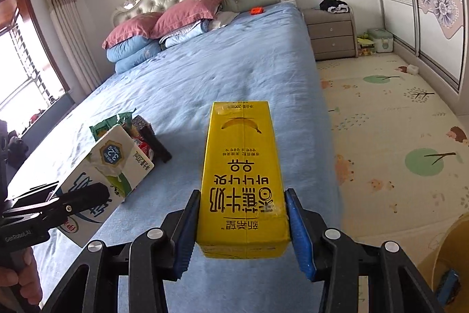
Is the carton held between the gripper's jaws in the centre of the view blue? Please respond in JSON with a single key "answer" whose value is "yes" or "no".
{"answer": "no"}
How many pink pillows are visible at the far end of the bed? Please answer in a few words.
Two pink pillows
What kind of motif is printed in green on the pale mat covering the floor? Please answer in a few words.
Simple trees or leaves
Please compute the straight-line distance between the bed at (208,77) and the yellow carton at (243,172). Measure in millimetres. Roughly is fine.
477 mm.
